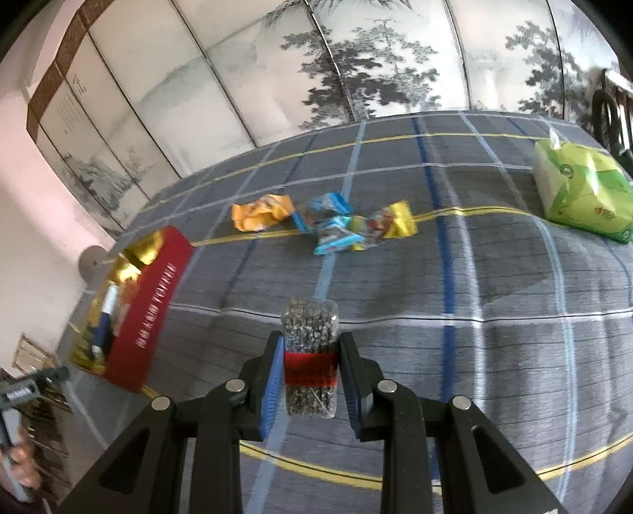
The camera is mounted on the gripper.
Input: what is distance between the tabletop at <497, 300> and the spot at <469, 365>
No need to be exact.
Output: 5 cm
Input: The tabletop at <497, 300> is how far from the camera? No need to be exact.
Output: 15 cm
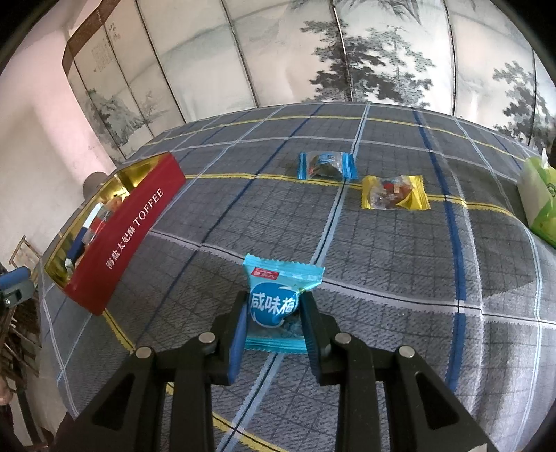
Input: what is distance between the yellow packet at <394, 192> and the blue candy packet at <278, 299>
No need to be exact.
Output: 13 cm
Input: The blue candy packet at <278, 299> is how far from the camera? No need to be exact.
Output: 10 cm
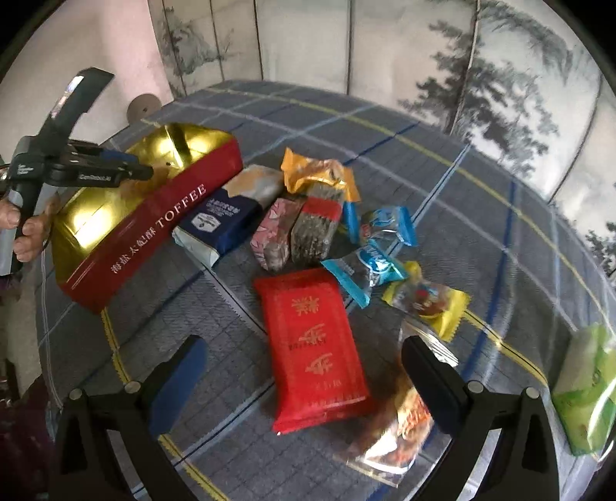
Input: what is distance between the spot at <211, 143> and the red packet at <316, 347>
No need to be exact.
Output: 28 cm
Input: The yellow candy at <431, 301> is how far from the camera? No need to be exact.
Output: 15 cm
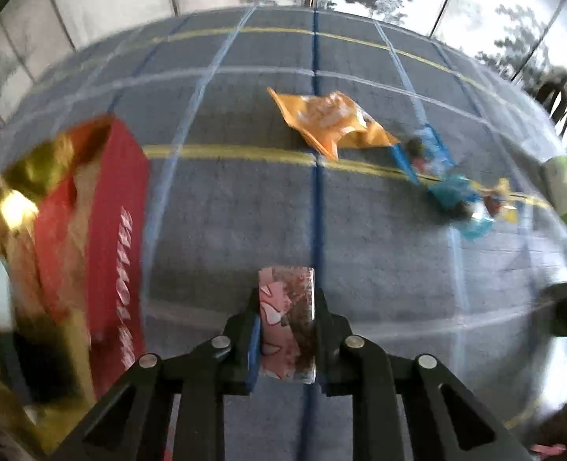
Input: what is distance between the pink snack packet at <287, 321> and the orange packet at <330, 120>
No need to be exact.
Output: 12 cm
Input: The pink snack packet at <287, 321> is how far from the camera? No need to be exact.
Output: 9 cm
